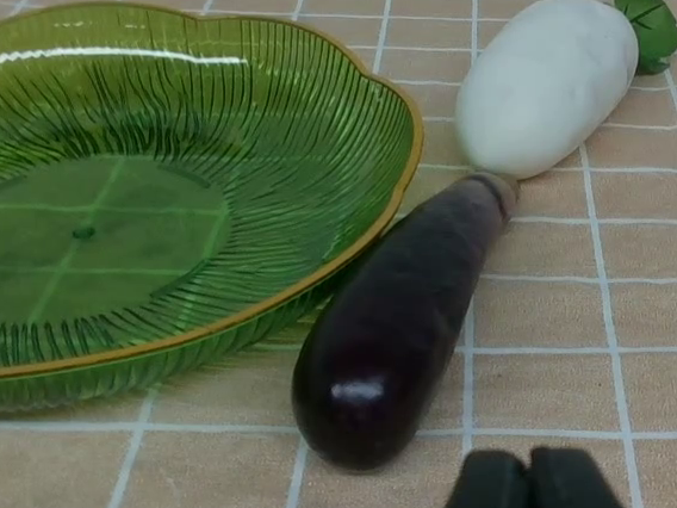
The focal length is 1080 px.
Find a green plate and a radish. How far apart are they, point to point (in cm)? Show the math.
Green plate: at (54, 194), depth ≈ 41.9 cm
Radish: at (547, 85), depth ≈ 42.7 cm
Difference across the image ≈ 19.6 cm
Depth difference = 42.7 − 41.9 = 0.8 cm
Total distance = √(difference across the image² + depth difference²) = √(19.6² + 0.8²) = 19.6 cm
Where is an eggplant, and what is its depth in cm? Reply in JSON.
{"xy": [404, 315], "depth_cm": 30.4}
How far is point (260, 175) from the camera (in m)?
0.43
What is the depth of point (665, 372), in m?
0.34
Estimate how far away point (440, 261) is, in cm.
32.9
